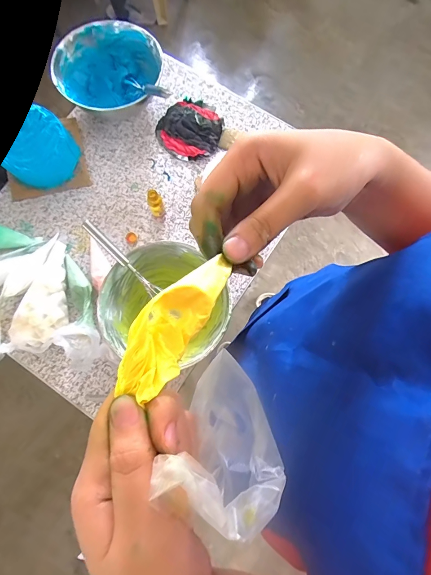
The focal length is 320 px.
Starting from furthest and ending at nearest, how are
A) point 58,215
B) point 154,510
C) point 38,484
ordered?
point 38,484
point 58,215
point 154,510

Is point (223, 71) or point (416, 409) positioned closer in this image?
point (416, 409)

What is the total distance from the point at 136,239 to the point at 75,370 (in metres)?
0.303

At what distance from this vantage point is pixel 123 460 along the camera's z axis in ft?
0.455

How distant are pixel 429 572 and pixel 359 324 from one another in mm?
129

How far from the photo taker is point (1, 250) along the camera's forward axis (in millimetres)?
706

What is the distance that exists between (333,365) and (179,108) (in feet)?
2.488

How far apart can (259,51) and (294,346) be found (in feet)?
5.753

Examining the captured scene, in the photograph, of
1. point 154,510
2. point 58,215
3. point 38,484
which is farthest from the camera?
point 38,484

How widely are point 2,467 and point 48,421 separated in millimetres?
220

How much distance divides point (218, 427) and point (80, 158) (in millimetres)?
749

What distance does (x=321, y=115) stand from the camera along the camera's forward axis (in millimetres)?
1575

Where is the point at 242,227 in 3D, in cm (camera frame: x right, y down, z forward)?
(1.5, -3.3, 17.9)

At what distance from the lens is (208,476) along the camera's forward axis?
0.433ft

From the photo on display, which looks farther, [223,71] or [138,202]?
[223,71]

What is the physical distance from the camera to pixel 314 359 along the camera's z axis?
0.247 m

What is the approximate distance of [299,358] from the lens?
262 mm

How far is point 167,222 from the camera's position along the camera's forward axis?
73.1cm

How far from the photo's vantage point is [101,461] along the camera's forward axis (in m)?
0.144

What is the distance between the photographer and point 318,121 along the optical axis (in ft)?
5.210

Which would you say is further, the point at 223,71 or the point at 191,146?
the point at 223,71

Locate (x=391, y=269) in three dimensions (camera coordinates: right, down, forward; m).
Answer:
(0.122, -0.013, 0.224)

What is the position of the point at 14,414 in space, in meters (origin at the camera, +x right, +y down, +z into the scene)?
(-0.813, 0.512, 1.303)
